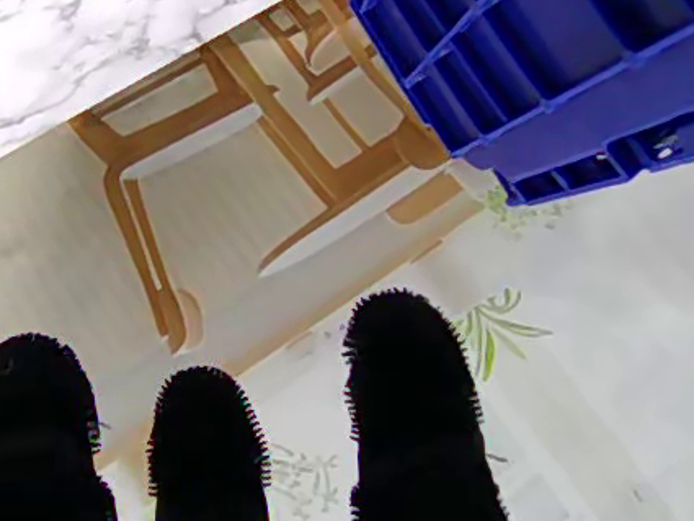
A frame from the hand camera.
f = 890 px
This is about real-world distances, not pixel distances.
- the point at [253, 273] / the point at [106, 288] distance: 11.3 centimetres.
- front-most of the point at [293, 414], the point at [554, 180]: The point at [554, 180].
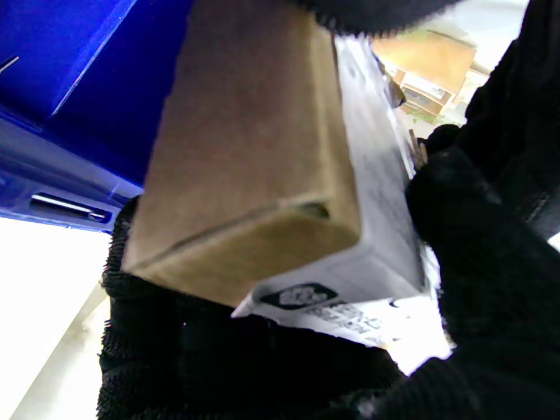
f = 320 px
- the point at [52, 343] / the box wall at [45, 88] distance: 31.9 centimetres.
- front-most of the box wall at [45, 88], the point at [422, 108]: The box wall at [45, 88].
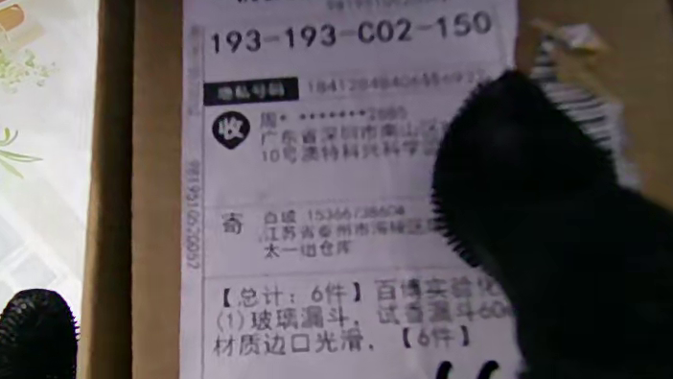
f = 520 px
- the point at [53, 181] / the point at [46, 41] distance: 16.9 centimetres.
